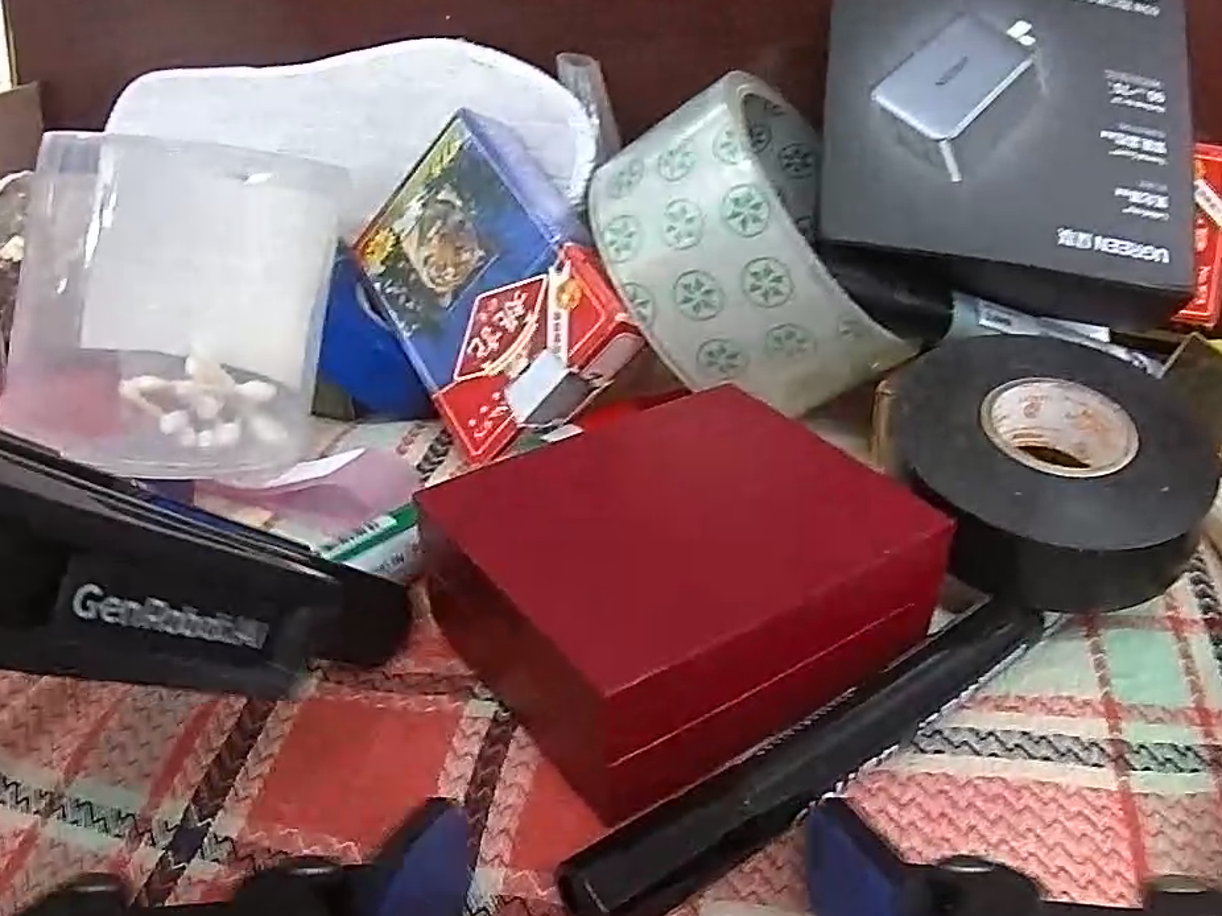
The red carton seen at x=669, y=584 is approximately 0.085 meters in width.
